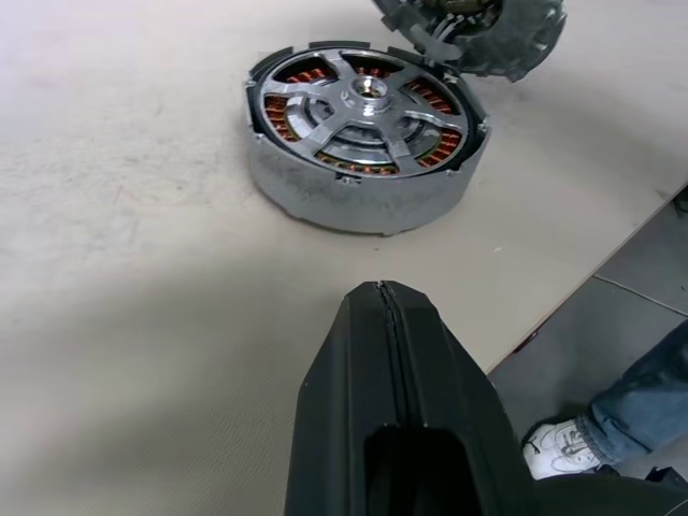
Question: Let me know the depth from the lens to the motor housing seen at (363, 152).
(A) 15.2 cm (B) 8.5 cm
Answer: A

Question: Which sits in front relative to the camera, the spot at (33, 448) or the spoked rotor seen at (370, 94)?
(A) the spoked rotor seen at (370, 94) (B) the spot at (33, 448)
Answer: B

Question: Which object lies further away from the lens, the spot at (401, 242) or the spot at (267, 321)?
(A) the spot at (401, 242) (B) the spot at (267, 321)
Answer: A

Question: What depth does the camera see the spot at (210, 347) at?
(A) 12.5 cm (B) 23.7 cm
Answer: A

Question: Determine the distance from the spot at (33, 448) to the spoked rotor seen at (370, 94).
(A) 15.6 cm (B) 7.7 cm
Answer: A

